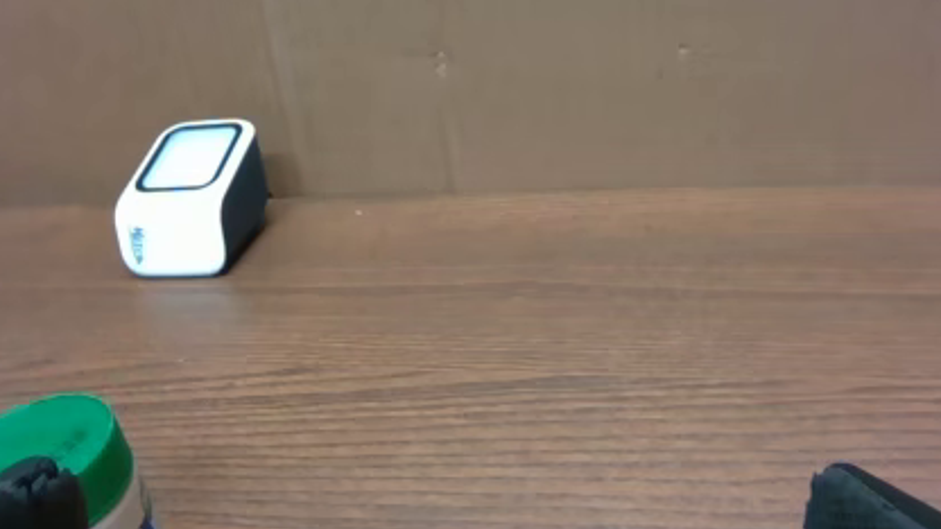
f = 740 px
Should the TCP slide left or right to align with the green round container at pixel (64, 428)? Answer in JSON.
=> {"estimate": "left"}
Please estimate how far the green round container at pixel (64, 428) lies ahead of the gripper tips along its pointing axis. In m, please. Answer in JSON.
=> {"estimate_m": 0.147}
